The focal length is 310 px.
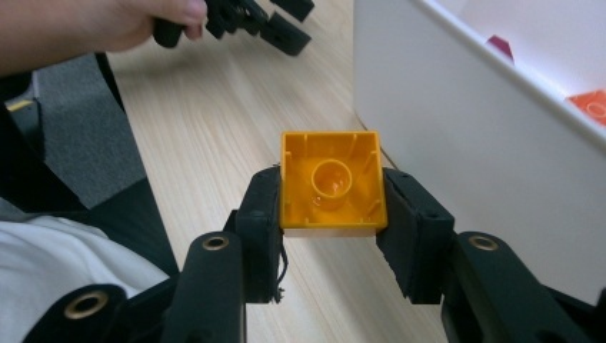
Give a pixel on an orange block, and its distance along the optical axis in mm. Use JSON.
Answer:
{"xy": [332, 183], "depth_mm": 113}

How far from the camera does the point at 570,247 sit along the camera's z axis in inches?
4.89

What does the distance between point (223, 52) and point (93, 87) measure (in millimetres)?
1157

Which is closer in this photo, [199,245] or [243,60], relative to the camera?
[199,245]

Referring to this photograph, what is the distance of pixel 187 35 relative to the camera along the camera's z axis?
0.930 ft

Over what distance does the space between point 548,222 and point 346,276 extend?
126 mm

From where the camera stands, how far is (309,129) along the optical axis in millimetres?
279

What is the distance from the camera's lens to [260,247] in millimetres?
74

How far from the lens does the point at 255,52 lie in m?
0.333

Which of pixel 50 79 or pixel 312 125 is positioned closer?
pixel 312 125

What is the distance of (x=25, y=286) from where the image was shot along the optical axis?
222 mm

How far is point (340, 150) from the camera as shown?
0.378 feet

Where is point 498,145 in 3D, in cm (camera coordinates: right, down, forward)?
(8.2, -1.1, 12.9)

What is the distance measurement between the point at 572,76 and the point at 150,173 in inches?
14.36

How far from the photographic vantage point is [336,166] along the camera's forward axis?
0.104 m

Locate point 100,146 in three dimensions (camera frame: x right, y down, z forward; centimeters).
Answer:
(-69.8, -8.5, 106.8)

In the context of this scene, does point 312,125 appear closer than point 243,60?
Yes

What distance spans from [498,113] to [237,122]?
22.0 cm
